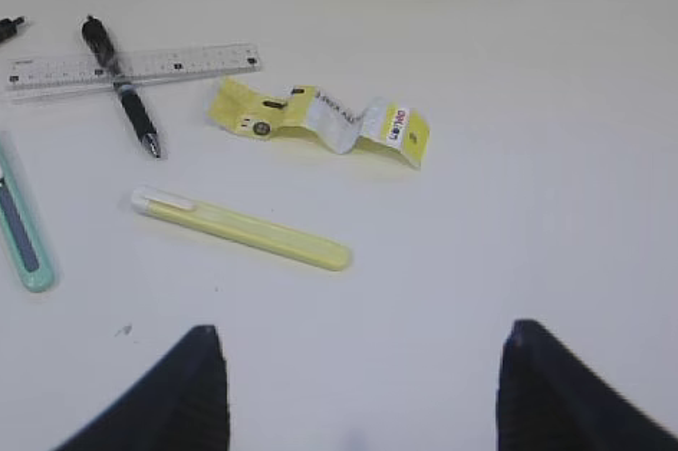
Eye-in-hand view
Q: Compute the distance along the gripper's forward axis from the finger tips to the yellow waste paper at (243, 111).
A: 0.341 m from the fingertips.
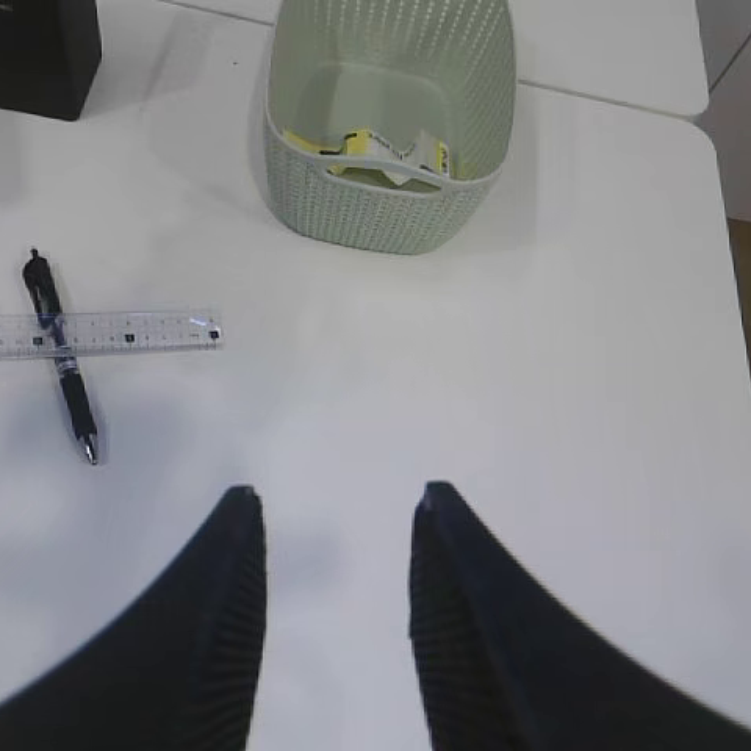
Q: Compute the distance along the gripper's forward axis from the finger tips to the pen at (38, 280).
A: 0.341 m from the fingertips.
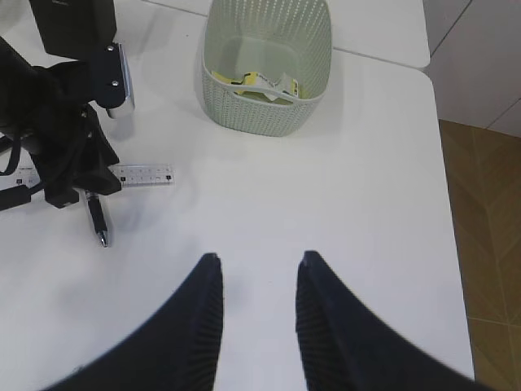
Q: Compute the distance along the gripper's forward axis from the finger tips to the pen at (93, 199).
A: 0.284 m from the fingertips.
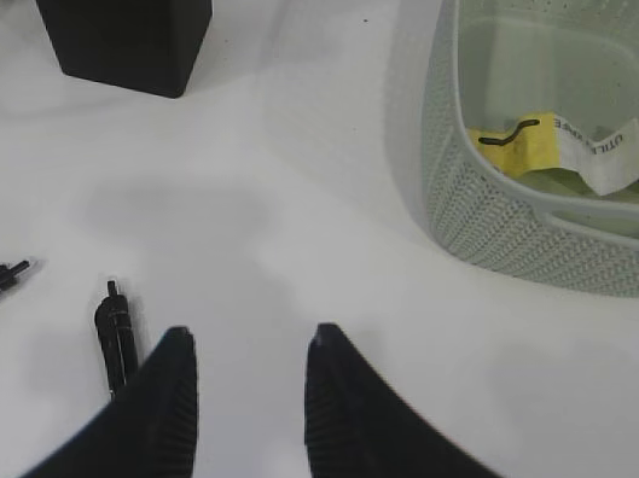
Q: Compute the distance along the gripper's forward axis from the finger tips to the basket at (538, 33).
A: 0.277 m from the fingertips.
